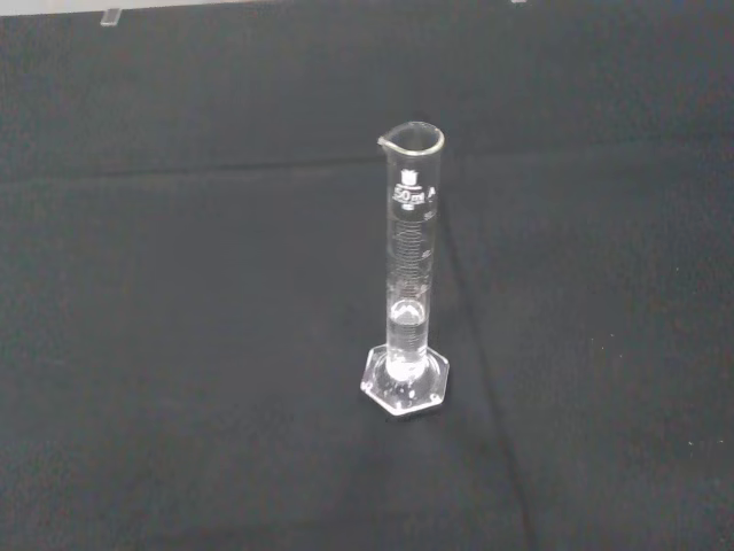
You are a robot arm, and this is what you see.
pixel (x=623, y=130) depth value (cm): 69
estimated 3D distance, pixel (x=53, y=224) to pixel (x=135, y=256) (cm): 9
est. distance pixel (x=232, y=507) to the cylinder near (x=406, y=276) (cm): 17
the cylinder near (x=406, y=276) z-depth (cm): 40
pixel (x=504, y=300) depth estimate (cm): 53
pixel (x=53, y=224) camera distance (cm): 60
